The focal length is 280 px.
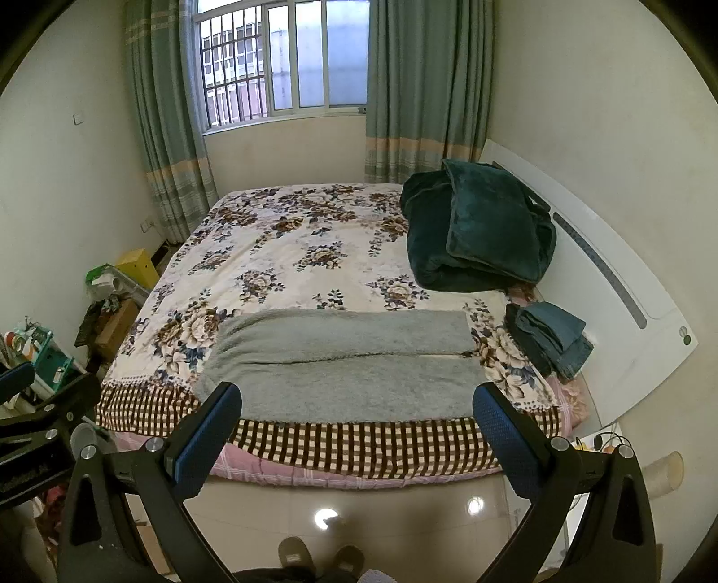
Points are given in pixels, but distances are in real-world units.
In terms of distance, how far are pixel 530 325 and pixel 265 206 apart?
1.56 metres

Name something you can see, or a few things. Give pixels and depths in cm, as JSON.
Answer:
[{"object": "grey pants", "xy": [346, 363], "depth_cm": 83.0}]

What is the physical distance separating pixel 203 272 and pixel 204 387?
643mm

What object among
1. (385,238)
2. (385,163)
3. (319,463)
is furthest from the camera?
(385,163)

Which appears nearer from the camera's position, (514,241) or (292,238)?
(514,241)

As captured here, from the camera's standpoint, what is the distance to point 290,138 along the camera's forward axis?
1.72 m

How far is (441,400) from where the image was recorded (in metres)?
0.73

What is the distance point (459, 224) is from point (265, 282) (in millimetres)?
801

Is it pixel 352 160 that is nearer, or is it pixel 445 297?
pixel 445 297

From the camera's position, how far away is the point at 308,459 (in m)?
0.62

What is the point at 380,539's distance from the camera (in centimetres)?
75.9

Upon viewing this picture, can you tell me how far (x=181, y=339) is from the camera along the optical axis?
2.864ft

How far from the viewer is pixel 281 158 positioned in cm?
182.8

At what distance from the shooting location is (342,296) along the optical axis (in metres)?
1.05

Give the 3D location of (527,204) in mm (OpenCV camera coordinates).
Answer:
(791, -461, 1050)

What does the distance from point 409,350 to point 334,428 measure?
0.34m

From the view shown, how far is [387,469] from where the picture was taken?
625mm

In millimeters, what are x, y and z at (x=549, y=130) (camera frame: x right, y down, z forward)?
(963, -868, 922)
